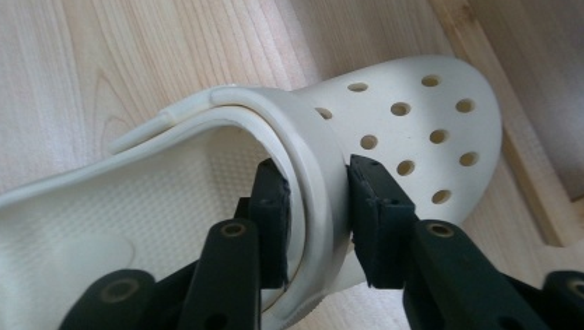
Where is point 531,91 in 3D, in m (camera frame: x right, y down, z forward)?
(0.166, -0.051, 0.210)

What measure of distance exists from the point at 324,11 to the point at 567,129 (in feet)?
0.611

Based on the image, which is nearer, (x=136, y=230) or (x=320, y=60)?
(x=136, y=230)

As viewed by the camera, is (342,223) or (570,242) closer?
(342,223)

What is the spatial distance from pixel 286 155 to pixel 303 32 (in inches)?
5.81

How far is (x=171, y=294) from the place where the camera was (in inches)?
2.51

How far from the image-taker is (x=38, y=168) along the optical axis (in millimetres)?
173

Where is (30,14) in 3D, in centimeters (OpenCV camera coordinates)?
(-16.3, -9.4, 18.8)

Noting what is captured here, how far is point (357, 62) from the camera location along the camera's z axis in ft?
0.673

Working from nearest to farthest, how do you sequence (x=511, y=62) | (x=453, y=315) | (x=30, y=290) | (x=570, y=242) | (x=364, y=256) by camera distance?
(x=453, y=315), (x=364, y=256), (x=30, y=290), (x=570, y=242), (x=511, y=62)

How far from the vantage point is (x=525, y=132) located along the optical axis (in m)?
0.201

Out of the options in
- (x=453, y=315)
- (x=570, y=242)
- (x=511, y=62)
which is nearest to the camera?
(x=453, y=315)

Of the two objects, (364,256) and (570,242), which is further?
(570,242)

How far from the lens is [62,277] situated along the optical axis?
16.8 centimetres

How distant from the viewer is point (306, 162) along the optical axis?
0.086 m

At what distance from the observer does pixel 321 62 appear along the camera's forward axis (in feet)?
0.665

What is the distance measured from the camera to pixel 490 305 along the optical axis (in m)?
0.050

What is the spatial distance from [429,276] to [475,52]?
0.201 m

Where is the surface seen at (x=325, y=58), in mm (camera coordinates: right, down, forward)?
(23, -72, 203)

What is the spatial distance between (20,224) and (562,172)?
1.087 ft

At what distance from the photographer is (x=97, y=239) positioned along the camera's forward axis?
17.0cm

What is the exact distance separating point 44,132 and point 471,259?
219 millimetres

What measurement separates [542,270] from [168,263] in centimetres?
23.3
